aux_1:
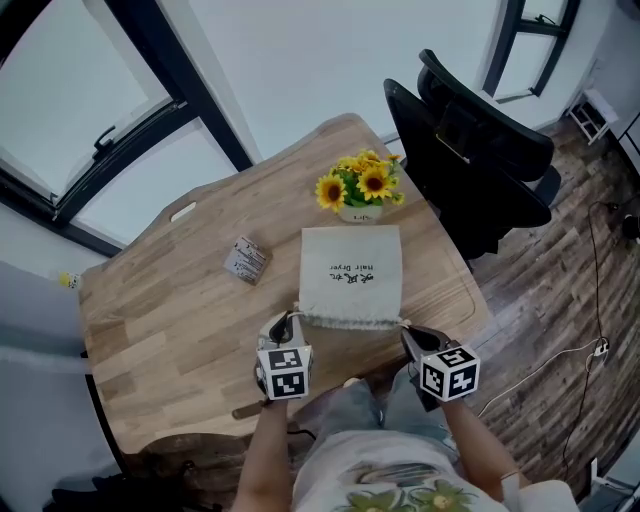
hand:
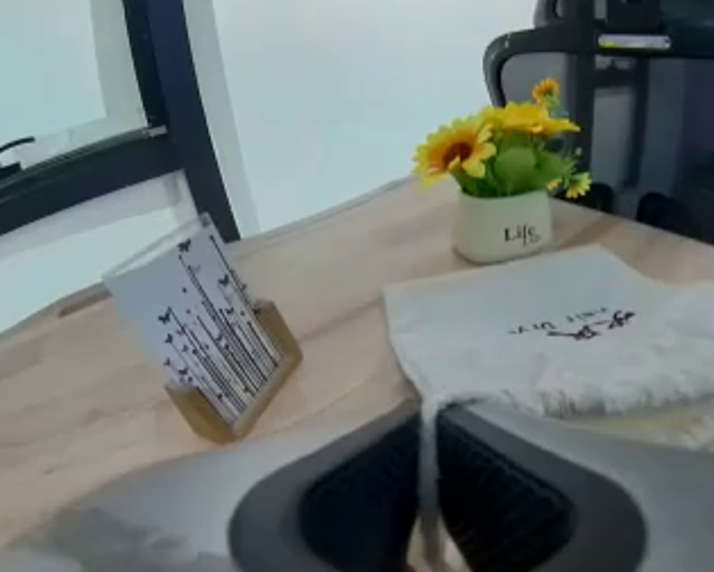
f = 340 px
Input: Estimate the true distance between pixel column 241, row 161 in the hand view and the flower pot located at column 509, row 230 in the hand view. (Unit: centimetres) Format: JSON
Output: {"result_cm": 70.3}
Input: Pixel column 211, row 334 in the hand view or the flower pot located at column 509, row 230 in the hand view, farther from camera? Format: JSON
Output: {"result": "flower pot located at column 509, row 230 in the hand view"}
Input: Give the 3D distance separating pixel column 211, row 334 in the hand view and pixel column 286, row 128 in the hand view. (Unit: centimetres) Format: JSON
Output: {"result_cm": 72.7}
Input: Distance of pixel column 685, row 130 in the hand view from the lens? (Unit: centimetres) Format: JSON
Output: {"result_cm": 32.4}
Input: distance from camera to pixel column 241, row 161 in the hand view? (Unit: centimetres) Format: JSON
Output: {"result_cm": 81.6}
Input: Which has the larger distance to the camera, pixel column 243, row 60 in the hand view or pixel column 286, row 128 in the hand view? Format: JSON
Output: {"result": "pixel column 286, row 128 in the hand view"}
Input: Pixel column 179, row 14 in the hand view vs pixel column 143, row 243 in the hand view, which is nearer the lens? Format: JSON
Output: {"result": "pixel column 179, row 14 in the hand view"}
